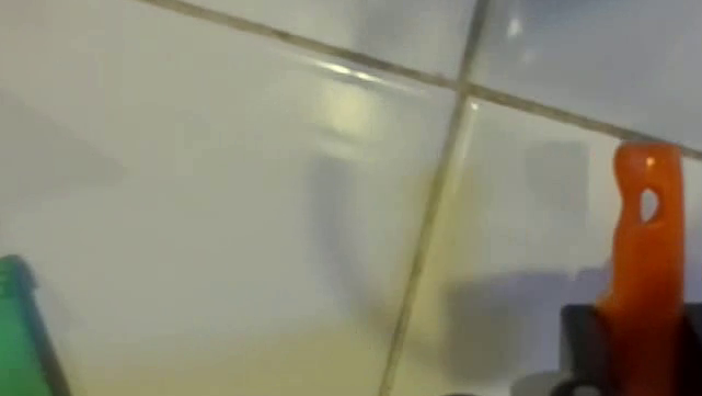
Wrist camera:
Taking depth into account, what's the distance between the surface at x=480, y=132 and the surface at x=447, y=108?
around 0.9 centimeters

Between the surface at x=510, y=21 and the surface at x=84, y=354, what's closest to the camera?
the surface at x=510, y=21

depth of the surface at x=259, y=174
around 19.4 centimeters

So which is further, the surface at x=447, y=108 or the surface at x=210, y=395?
the surface at x=210, y=395

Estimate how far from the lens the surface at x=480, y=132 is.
around 18.0 centimeters

